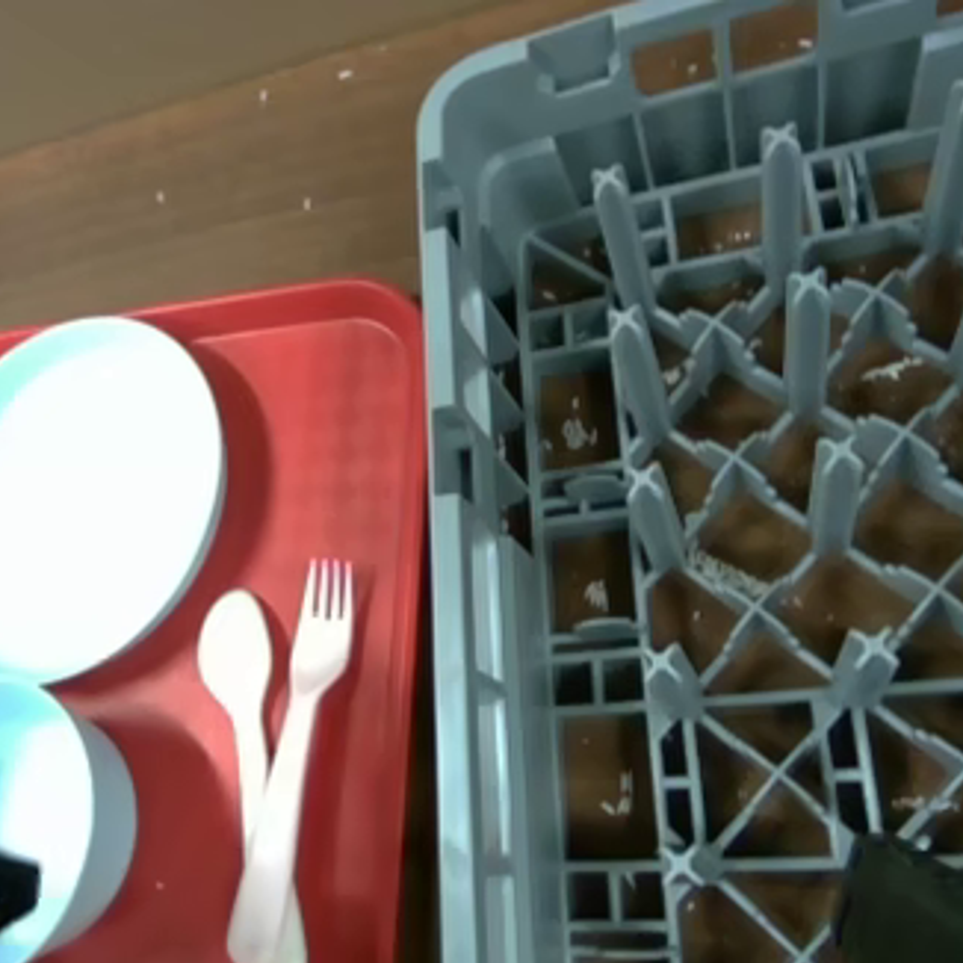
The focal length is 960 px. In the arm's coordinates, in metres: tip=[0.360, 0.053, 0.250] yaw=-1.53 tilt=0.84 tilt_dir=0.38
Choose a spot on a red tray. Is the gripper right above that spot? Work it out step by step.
Red tray: pixel (311, 353)
Spot straight below the gripper: (649, 879)
Gap right in the picture: about -0.133 m
Gap up in the picture: about 0.227 m
Picture right, in the arm's axes = (cos(yaw), sin(yaw)) = (cos(-1.53), sin(-1.53)) = (0.041, -0.999)
Picture up, in the arm's axes = (-sin(yaw), cos(yaw)) = (0.999, 0.041)
Move = gap right * picture right + gap up * picture up = -0.133 * (0.041, -0.999) + 0.227 * (0.999, 0.041) = (0.221, 0.142) m
Target = tip + move = (0.360, 0.053) + (0.221, 0.142) = (0.581, 0.195) m
Distance to move = sqrt(0.221^2 + 0.142^2) = 0.263 m
Lined up (within 0.02 m)? 0.263 >= 0.02, so no
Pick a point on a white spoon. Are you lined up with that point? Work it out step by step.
White spoon: pixel (231, 651)
Spot straight below the gripper: (649, 879)
Gap right in the picture: about -0.164 m
Gap up in the picture: about 0.089 m
Picture right, in the arm's axes = (cos(yaw), sin(yaw)) = (cos(-1.53), sin(-1.53)) = (0.041, -0.999)
Picture up, in the arm's axes = (-sin(yaw), cos(yaw)) = (0.999, 0.041)
Move = gap right * picture right + gap up * picture up = -0.164 * (0.041, -0.999) + 0.089 * (0.999, 0.041) = (0.082, 0.167) m
Target = tip + move = (0.360, 0.053) + (0.082, 0.167) = (0.442, 0.220) m
Distance to move = sqrt(0.082^2 + 0.167^2) = 0.186 m
Lined up (within 0.02 m)? 0.186 >= 0.02, so no
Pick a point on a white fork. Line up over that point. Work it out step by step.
White fork: pixel (323, 630)
Spot straight below the gripper: (649, 879)
Gap right in the picture: about -0.121 m
Gap up in the picture: about 0.094 m
Picture right, in the arm's axes = (cos(yaw), sin(yaw)) = (cos(-1.53), sin(-1.53)) = (0.041, -0.999)
Picture up, in the arm's axes = (-sin(yaw), cos(yaw)) = (0.999, 0.041)
Move = gap right * picture right + gap up * picture up = -0.121 * (0.041, -0.999) + 0.094 * (0.999, 0.041) = (0.089, 0.125) m
Target = tip + move = (0.360, 0.053) + (0.089, 0.125) = (0.449, 0.178) m
Distance to move = sqrt(0.089^2 + 0.125^2) = 0.153 m
Lined up already (within 0.02 m)? 0.153 >= 0.02, so no
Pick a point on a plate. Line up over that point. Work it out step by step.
Plate: pixel (75, 471)
Spot straight below the gripper: (649, 879)
Gap right in the picture: about -0.261 m
Gap up in the picture: about 0.188 m
Picture right, in the arm's axes = (cos(yaw), sin(yaw)) = (cos(-1.53), sin(-1.53)) = (0.041, -0.999)
Picture up, in the arm's axes = (-sin(yaw), cos(yaw)) = (0.999, 0.041)
Move = gap right * picture right + gap up * picture up = -0.261 * (0.041, -0.999) + 0.188 * (0.999, 0.041) = (0.177, 0.268) m
Target = tip + move = (0.360, 0.053) + (0.177, 0.268) = (0.537, 0.321) m
Distance to move = sqrt(0.177^2 + 0.268^2) = 0.321 m
Lined up already (within 0.02 m)? 0.321 >= 0.02, so no
